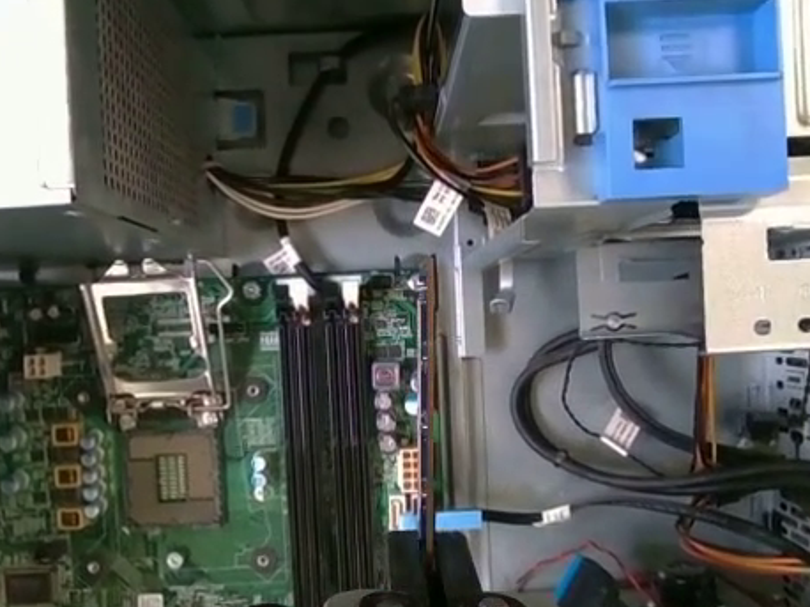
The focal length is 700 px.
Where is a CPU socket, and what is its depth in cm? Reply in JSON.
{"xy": [174, 478], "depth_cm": 30.5}
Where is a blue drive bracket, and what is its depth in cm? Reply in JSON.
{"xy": [678, 53], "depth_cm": 15.2}
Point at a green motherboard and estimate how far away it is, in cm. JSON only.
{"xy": [43, 437], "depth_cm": 30.6}
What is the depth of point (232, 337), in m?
0.304
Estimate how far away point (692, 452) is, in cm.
28.3
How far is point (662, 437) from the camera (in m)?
0.284
